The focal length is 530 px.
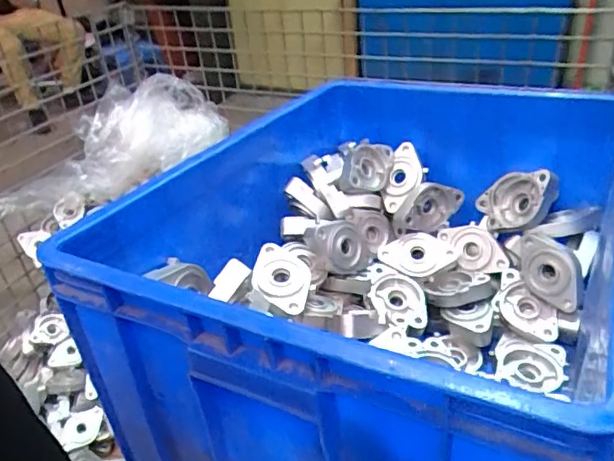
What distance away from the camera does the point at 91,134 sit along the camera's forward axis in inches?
50.13

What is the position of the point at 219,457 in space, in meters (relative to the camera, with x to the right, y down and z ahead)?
(-0.071, 0.186, 0.437)

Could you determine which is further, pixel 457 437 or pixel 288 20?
pixel 288 20

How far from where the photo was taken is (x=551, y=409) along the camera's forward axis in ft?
0.78

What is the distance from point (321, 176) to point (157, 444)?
13.93 inches

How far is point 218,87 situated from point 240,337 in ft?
3.55

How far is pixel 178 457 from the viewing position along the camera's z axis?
47.4 cm

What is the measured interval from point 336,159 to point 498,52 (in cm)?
61.9

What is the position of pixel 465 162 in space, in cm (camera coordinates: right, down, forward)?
(23.3, -10.1, 77.6)

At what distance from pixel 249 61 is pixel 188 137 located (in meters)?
0.23

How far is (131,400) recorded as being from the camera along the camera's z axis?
466 mm

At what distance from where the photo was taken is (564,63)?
1128mm

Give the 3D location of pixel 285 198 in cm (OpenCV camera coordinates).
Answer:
(-2.7, -4.0, 66.7)

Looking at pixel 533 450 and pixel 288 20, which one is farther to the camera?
pixel 288 20

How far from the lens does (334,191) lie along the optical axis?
65.5cm

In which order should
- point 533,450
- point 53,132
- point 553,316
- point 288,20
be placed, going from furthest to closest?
1. point 53,132
2. point 288,20
3. point 553,316
4. point 533,450

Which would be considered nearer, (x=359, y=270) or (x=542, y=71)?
(x=359, y=270)

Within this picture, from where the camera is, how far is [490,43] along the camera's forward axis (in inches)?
43.59

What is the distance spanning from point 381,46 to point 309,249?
620 millimetres

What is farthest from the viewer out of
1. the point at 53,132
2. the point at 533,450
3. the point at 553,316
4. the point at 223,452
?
the point at 53,132

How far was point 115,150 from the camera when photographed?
1.19m

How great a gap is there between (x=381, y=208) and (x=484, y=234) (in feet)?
0.47

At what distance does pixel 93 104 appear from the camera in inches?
50.25
